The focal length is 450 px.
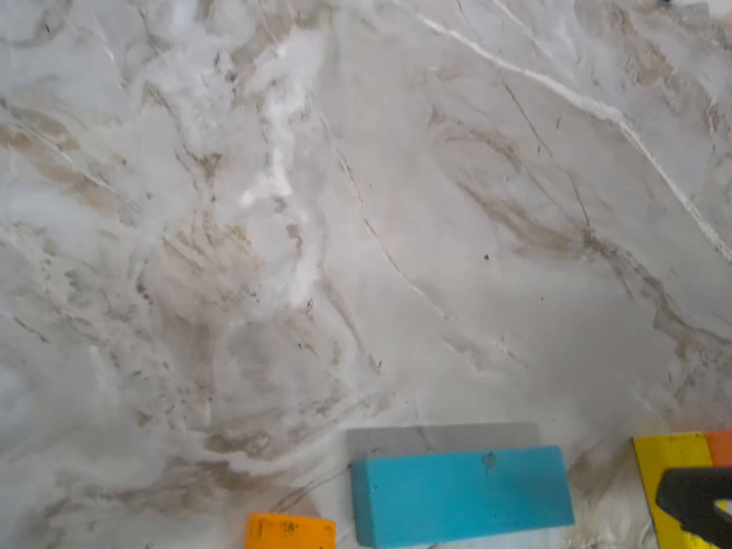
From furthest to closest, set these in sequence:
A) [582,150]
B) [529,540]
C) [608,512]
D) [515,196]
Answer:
[582,150], [515,196], [608,512], [529,540]

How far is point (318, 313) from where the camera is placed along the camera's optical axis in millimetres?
189

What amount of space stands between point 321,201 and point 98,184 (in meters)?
0.093

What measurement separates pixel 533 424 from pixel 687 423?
0.319 feet

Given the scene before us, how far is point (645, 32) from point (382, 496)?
1.244 ft

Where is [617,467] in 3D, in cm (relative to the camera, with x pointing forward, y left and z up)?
(22.4, -11.7, -8.6)

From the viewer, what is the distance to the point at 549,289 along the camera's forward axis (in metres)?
0.249

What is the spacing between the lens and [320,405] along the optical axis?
0.174 metres

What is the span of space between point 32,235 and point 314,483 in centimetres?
13.4

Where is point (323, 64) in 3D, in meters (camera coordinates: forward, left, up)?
(0.244, 0.024, 0.098)

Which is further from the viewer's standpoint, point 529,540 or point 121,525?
point 529,540

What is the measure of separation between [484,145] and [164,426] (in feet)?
0.699

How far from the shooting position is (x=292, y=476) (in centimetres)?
15.9

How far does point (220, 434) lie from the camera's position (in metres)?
0.154

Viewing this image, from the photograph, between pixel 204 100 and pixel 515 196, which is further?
pixel 515 196

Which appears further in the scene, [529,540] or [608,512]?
[608,512]

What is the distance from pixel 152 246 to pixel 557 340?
0.636ft

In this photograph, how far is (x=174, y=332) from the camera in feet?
0.529

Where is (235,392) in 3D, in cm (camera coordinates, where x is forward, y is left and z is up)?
(16.2, 4.9, -4.2)

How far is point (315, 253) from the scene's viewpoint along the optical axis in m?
0.200

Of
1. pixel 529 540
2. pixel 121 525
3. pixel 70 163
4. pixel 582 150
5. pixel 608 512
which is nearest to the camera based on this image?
pixel 121 525

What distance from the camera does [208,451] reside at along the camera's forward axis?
0.150 meters

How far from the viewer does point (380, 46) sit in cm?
26.6
